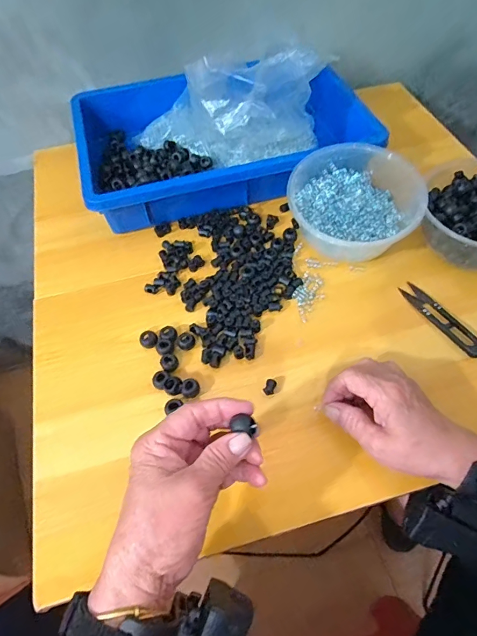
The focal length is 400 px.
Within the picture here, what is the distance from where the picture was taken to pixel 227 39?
0.56 metres

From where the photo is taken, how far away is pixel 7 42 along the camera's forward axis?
52.0 centimetres

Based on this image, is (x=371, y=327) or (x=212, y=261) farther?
(x=212, y=261)

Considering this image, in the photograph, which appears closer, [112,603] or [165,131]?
[112,603]

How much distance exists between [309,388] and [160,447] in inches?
6.72

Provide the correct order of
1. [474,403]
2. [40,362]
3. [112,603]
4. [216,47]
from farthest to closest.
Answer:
[216,47]
[40,362]
[474,403]
[112,603]

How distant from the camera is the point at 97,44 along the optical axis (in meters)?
0.55

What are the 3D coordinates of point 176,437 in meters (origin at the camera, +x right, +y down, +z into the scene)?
(-0.040, 0.077, 0.255)

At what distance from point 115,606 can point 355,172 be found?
460 mm

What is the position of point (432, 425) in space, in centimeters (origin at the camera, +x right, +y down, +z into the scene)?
(14.4, 8.0, 29.4)

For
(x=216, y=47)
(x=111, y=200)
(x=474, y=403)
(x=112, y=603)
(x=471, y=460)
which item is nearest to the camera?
(x=112, y=603)

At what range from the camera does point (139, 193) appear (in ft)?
1.52

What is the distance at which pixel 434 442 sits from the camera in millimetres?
288

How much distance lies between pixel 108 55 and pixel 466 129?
68.0cm

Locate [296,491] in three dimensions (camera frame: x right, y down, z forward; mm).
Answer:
(48, 145, 328)

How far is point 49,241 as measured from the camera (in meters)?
0.51

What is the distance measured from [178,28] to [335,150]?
0.923ft

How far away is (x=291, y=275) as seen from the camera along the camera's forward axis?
17.52 inches

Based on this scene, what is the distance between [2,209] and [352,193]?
563 mm

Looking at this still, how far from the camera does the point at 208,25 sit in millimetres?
545

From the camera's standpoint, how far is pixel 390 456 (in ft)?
0.98

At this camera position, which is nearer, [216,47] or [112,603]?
[112,603]

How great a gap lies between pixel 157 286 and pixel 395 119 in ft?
1.55
